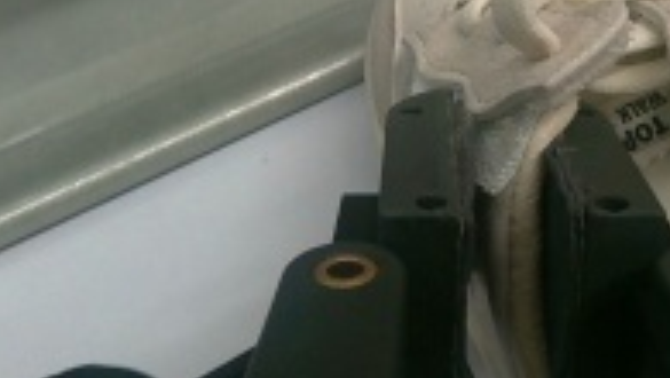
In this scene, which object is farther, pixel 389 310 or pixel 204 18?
pixel 204 18

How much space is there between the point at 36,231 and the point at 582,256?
6.12 inches

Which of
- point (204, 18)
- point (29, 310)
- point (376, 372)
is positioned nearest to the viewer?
point (376, 372)

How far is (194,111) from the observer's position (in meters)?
0.203

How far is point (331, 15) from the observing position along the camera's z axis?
219 mm

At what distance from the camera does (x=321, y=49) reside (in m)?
0.210

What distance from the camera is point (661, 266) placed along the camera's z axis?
0.069 meters

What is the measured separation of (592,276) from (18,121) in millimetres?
179

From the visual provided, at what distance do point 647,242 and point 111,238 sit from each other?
0.146 m

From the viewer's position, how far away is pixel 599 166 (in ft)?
0.268

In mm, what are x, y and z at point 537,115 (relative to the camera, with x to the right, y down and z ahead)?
(25, -9, 90)

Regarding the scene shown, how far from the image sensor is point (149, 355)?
0.561 ft

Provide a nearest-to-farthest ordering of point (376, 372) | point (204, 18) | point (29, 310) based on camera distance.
point (376, 372)
point (29, 310)
point (204, 18)

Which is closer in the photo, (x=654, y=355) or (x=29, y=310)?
(x=654, y=355)

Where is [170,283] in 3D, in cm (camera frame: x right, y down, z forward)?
(-3.8, 2.2, 18.1)

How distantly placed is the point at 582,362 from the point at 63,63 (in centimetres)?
18.8

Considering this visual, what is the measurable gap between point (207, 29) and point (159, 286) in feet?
0.268

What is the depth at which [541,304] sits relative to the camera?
8.9 centimetres

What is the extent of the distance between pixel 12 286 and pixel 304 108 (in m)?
0.083

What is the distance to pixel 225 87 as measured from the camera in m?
0.207

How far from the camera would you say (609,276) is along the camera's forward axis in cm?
7.4

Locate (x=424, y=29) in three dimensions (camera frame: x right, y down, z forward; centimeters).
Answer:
(1.6, -2.9, 13.1)
